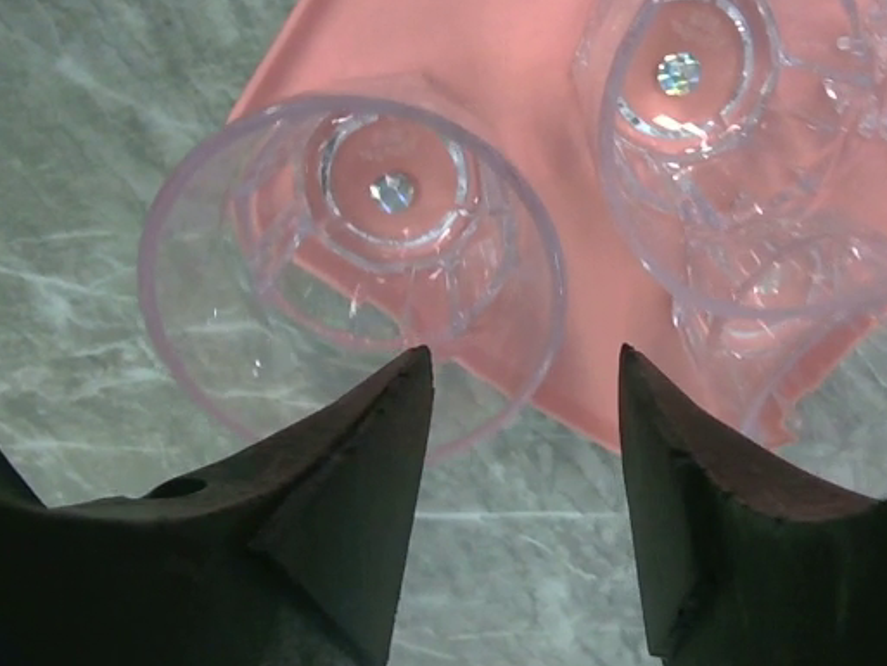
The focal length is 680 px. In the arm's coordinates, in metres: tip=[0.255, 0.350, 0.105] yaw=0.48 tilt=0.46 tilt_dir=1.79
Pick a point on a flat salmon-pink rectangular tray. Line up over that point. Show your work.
Flat salmon-pink rectangular tray: at (483, 25)
Where the gripper would land: (499, 223)
Offset right in the image ≈ -0.003 m
Offset up in the image ≈ 0.064 m
Image right, in the arm's axes = (cos(yaw), sin(yaw)) = (cos(0.48), sin(0.48)) = (0.887, 0.462)
Image up, in the arm's axes = (-sin(yaw), cos(yaw)) = (-0.462, 0.887)
Move = offset right · image right + offset up · image up = -0.003 · (0.887, 0.462) + 0.064 · (-0.462, 0.887) = (-0.032, 0.055) m
Target = tip + move = (0.255, 0.350) + (-0.032, 0.055) = (0.223, 0.405) m
Distance to move = √((-0.032)² + 0.055²) = 0.064 m
Lined up already (within 0.02 m)? 0.064 ≥ 0.02, so no
